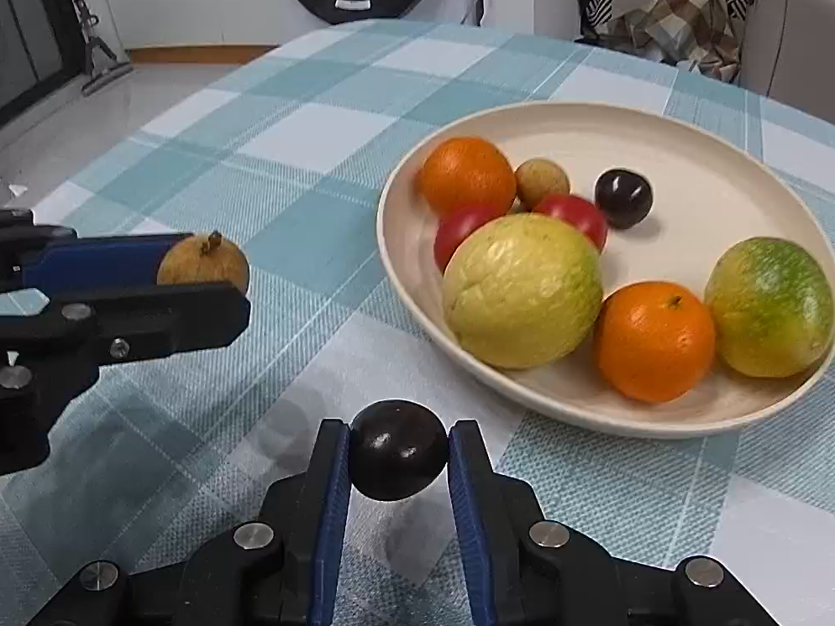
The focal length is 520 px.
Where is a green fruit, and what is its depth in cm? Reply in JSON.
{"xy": [524, 279], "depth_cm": 13.9}
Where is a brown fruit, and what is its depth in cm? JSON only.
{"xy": [193, 260], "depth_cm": 13.6}
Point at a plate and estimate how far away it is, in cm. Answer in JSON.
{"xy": [716, 195], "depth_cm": 21.6}
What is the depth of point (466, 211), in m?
0.186
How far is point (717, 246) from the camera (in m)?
0.199
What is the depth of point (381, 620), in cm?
12.3
